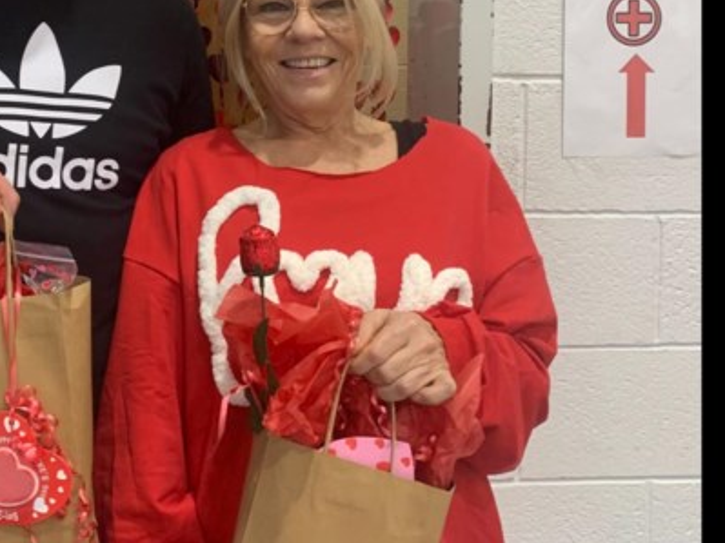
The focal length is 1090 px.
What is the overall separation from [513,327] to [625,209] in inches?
26.9

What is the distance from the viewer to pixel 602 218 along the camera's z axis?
6.49 feet

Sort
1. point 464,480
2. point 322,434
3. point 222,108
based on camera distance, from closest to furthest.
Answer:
1. point 322,434
2. point 464,480
3. point 222,108

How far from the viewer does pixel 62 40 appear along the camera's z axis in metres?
1.34

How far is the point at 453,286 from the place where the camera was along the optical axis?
1.33 m

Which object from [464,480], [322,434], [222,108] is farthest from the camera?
[222,108]

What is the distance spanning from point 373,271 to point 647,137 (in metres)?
0.86

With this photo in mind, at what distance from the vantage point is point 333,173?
1359 millimetres

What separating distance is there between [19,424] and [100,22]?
1.76ft

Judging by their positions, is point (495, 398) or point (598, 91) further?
point (598, 91)

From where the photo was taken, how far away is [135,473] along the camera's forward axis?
125 cm

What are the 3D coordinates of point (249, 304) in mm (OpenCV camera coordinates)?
(-120, 36, 1178)

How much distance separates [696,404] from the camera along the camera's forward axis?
206 centimetres

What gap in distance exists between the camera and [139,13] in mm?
1407

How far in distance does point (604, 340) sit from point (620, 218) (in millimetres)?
212

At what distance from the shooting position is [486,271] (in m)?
1.39

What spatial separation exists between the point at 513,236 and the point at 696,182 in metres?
0.73

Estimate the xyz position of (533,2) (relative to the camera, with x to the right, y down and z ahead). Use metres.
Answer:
(0.29, -0.45, 1.89)

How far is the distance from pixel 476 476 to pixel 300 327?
1.20ft

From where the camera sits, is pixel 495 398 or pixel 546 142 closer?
pixel 495 398

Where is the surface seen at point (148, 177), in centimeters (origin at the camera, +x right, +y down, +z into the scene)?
(-27, -12, 135)

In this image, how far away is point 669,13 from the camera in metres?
1.96

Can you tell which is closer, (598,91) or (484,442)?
(484,442)
